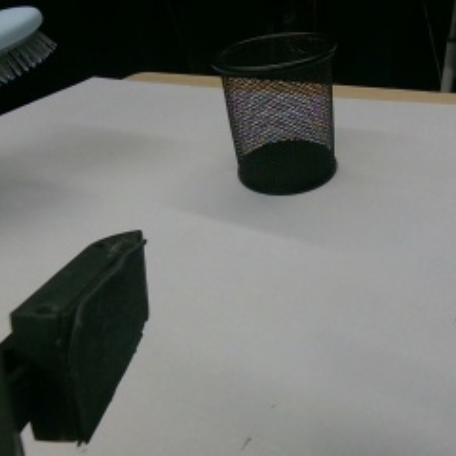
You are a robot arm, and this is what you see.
How long does the cup at (x=274, y=67) measure from end to end?
(A) 36 millimetres
(B) 67 millimetres
(C) 127 millimetres
(C)
Am I right that the cup at (x=274, y=67) is wider than 100 millimetres?
(A) Yes
(B) No
(B)
Checking: how far is the cup at (x=274, y=67) from my camera right now?
(A) 34 millimetres
(B) 259 millimetres
(C) 66 millimetres
(D) 131 millimetres
(B)
